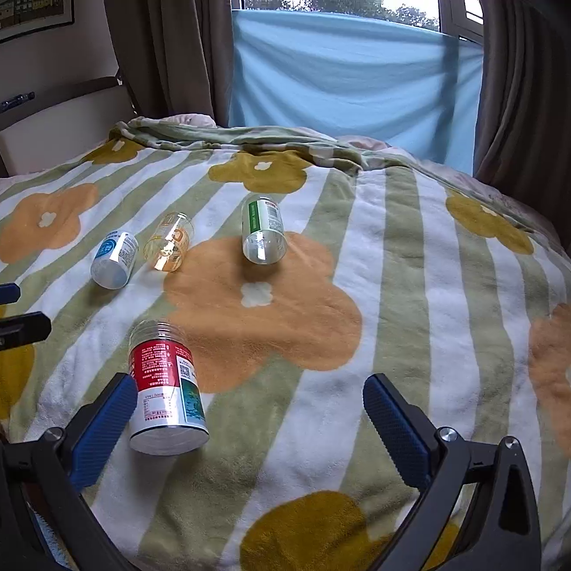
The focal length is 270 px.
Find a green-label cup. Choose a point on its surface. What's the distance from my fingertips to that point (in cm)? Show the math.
Where the fingertips would meet: pixel (250, 374), depth ≈ 12.9 cm
Green-label cup: pixel (263, 231), depth ≈ 34.9 cm
Forward = object depth − fingertip depth = 34.9 − 12.9 = 22.0 cm
Right of the fingertips ≈ 1.9 cm
Down from the fingertips ≈ -12.7 cm
Total distance = √(forward² + right² + down²) = √(22.0² + 1.9² + (-12.7)²) = 25.5 cm
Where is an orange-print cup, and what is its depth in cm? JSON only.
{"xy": [169, 248], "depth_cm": 36.9}
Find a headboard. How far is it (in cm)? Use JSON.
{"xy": [59, 128], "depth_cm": 69.5}
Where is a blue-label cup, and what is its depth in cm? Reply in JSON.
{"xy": [115, 260], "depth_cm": 34.0}
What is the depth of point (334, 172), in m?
0.553
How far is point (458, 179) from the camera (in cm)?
59.0
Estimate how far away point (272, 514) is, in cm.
17.1
